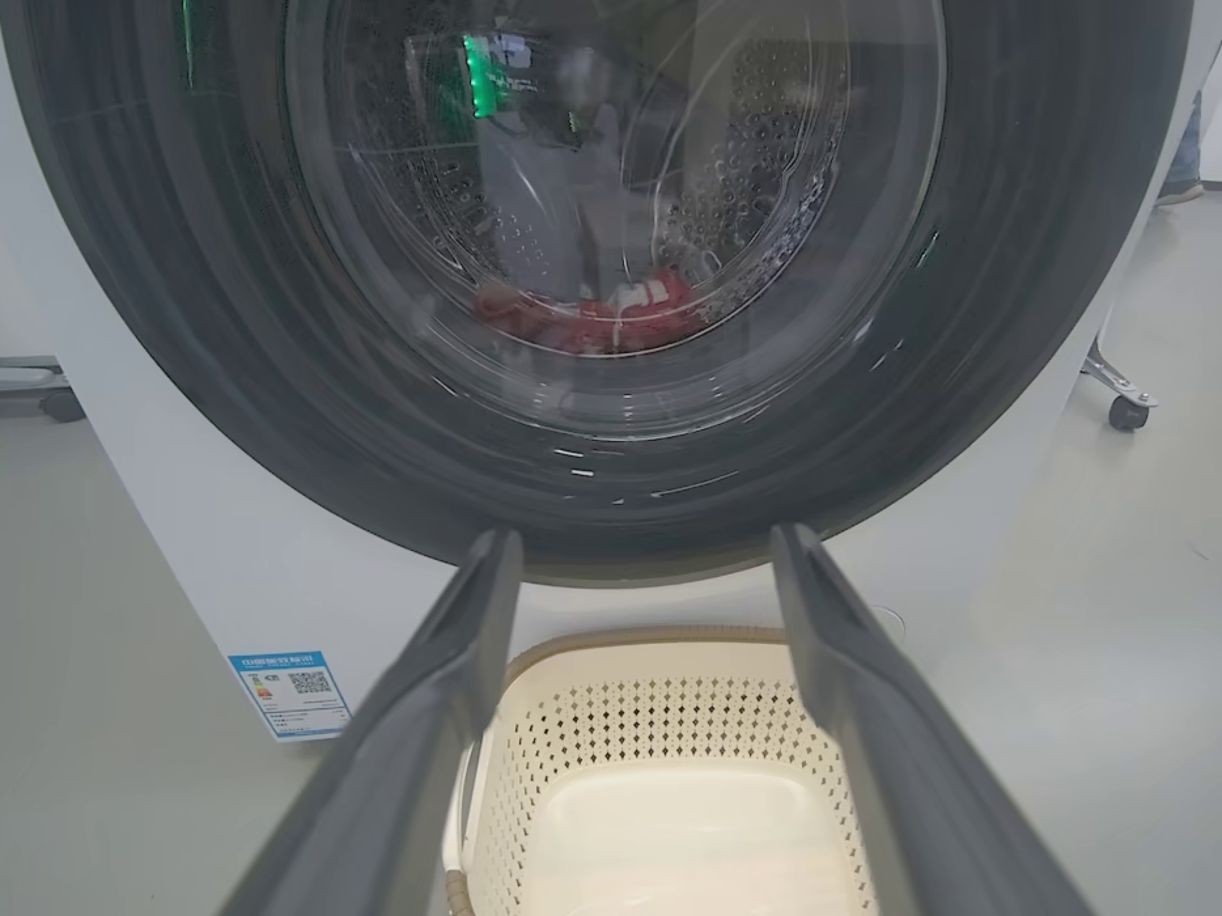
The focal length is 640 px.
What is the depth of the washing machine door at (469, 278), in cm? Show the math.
Actual size ≈ 43.9 cm
Opposite edges: (98, 278), (1104, 278)
Size in pixels = 1104 − 98 = 1006 px
Depth = focal length × actual size / size in pixels = 640 × 43.9 / 1006 = 27.9 cm
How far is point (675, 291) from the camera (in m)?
0.406
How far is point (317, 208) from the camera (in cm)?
29.0
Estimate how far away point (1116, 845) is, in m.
0.473
